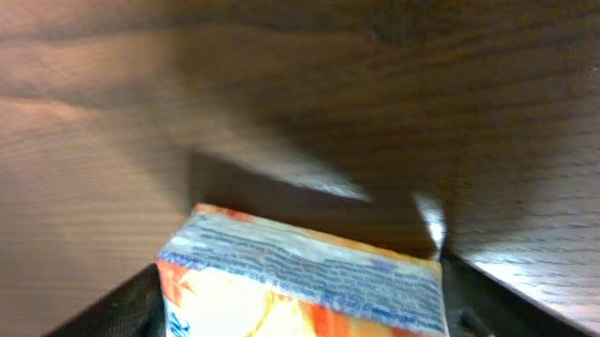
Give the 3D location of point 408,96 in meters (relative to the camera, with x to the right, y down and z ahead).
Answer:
(0.025, -0.017, 0.078)

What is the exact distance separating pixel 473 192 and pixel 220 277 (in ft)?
0.212

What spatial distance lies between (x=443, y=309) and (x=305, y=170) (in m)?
0.048

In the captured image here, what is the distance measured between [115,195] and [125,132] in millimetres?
26

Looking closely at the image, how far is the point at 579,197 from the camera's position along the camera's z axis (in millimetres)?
78

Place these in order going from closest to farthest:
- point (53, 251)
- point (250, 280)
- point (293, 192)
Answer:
1. point (250, 280)
2. point (293, 192)
3. point (53, 251)

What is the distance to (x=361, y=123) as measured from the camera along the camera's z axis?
0.274 ft

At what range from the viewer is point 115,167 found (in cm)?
11.0

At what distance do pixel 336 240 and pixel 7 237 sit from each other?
5.61 inches

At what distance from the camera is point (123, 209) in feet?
0.383

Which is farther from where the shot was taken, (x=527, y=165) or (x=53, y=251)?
(x=53, y=251)

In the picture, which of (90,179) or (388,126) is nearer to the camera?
(388,126)

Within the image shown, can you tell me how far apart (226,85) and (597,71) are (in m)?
0.081

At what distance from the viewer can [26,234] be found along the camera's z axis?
0.137 meters

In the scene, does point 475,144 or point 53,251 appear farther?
point 53,251

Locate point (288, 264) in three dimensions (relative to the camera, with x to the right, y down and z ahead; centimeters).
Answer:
(-0.3, 2.3, 8.3)

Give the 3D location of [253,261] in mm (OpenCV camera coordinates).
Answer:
(-11, 23, 82)

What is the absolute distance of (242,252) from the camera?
84 mm

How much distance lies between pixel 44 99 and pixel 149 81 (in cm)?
4.1

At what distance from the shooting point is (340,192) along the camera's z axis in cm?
9.3

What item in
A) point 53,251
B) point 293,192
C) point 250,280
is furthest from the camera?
point 53,251

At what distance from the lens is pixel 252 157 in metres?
0.095

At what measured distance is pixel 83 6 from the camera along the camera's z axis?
0.088m
